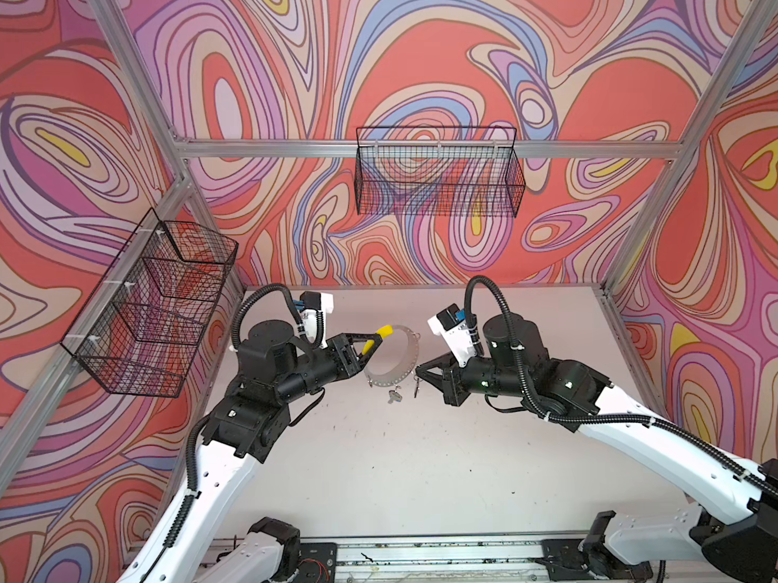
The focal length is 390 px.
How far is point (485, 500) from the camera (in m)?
0.828
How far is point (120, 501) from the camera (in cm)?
74.2
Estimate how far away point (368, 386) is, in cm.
64.4
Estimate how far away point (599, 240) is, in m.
1.165
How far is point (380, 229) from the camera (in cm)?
112.5
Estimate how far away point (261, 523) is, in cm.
66.9
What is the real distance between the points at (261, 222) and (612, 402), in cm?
99.6
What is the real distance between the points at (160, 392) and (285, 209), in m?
0.589
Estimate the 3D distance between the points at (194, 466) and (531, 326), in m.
0.438
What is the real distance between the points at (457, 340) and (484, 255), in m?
0.677
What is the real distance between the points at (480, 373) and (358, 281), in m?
0.780
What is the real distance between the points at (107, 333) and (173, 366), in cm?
12.0
